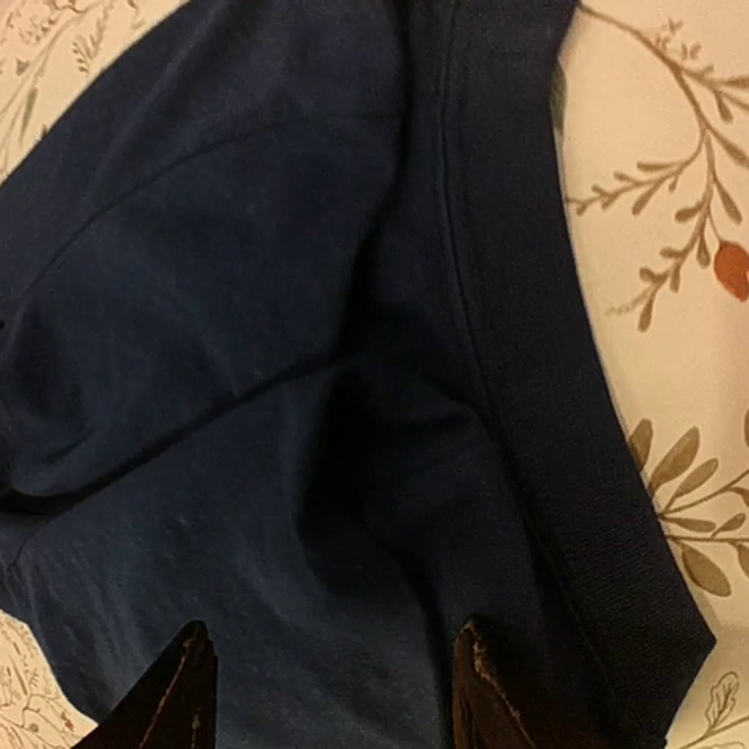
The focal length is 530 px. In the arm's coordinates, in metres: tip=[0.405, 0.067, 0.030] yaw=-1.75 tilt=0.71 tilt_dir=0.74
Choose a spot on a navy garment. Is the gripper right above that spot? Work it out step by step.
Navy garment: pixel (248, 367)
Spot straight below the gripper: (375, 611)
Offset right in the image ≈ -0.034 m
Offset up in the image ≈ 0.053 m
Image right, in the arm's axes = (cos(yaw), sin(yaw)) = (cos(-1.75), sin(-1.75)) = (-0.178, -0.984)
Image up, in the arm's axes = (-sin(yaw), cos(yaw)) = (0.984, -0.178)
Move = offset right × image right + offset up × image up = -0.034 × (-0.178, -0.984) + 0.053 × (0.984, -0.178) = (0.058, 0.024) m
Target = tip + move = (0.405, 0.067) + (0.058, 0.024) = (0.463, 0.091) m
Length of the move = √(0.058² + 0.024²) = 0.063 m
Lined up (within 0.02 m)? 0.063 ≥ 0.02, so no
